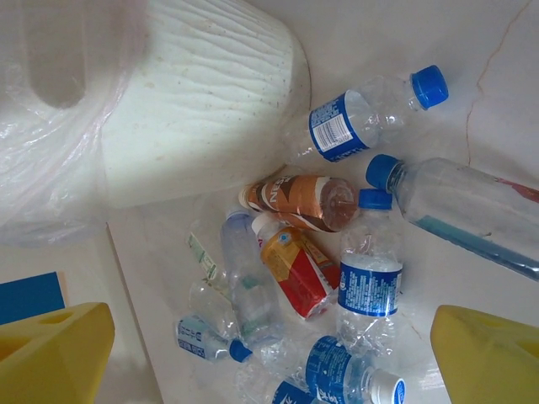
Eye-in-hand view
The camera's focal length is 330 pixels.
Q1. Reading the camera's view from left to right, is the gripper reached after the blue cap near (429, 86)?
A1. No.

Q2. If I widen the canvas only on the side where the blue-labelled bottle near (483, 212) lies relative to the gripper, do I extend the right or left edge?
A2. Right.

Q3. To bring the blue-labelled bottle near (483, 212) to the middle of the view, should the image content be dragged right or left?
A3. Left.

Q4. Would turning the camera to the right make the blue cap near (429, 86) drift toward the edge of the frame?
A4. No.

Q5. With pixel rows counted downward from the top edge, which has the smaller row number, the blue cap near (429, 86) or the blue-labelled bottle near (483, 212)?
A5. The blue cap.

